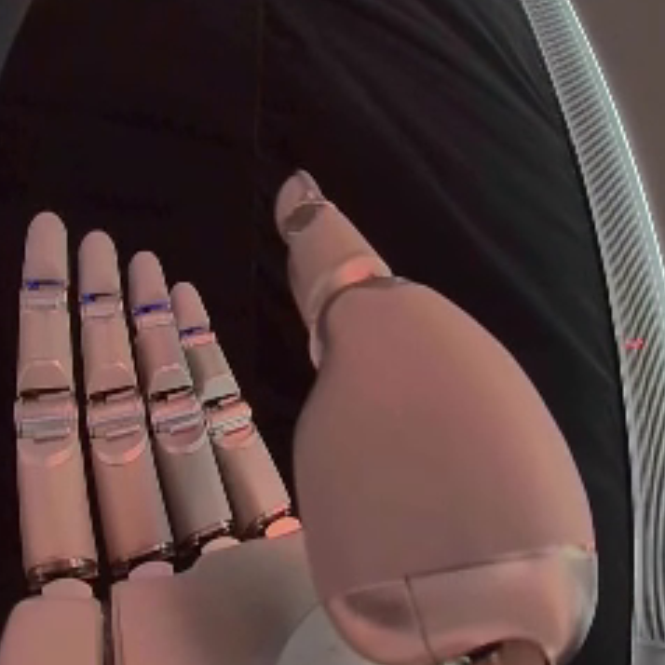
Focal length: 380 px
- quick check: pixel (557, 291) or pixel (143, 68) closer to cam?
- pixel (143, 68)
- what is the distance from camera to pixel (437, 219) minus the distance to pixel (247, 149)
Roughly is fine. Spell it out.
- nineteen centimetres
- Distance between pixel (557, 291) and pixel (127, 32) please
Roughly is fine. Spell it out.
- one hundred sixteen centimetres
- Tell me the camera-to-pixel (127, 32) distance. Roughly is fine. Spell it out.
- fifty-three centimetres
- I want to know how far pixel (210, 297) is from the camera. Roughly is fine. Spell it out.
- fifty-two centimetres
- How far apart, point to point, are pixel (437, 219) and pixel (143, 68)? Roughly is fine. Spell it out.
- sixty-three centimetres
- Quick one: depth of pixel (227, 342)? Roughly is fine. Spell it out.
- fifty-one centimetres
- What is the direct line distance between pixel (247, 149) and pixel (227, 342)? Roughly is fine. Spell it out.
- twenty-seven centimetres
